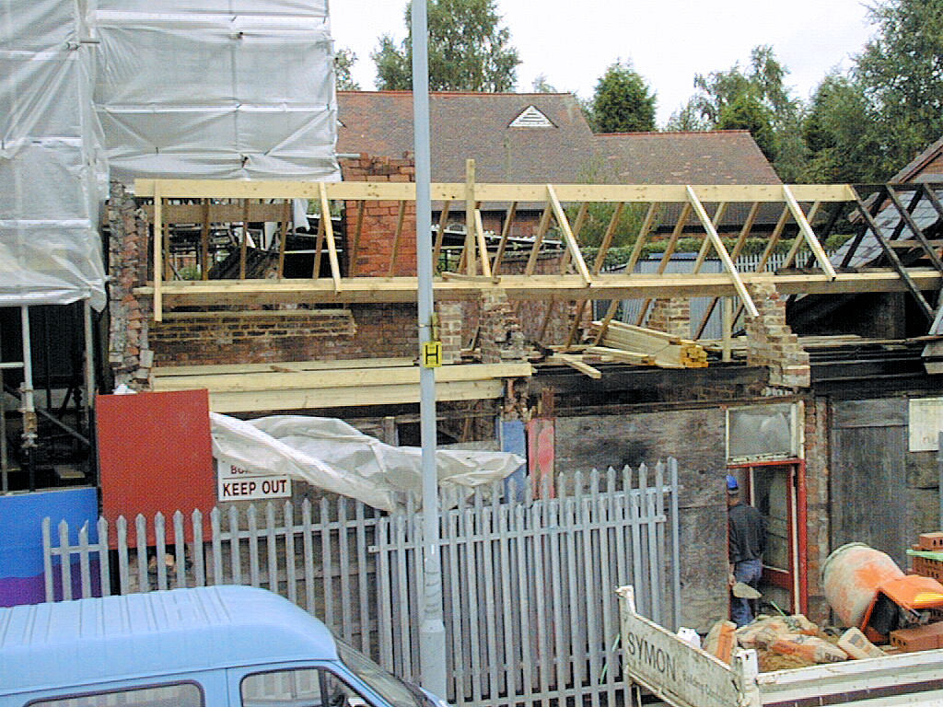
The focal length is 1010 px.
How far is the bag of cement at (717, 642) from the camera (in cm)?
755.5
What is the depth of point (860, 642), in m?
7.156
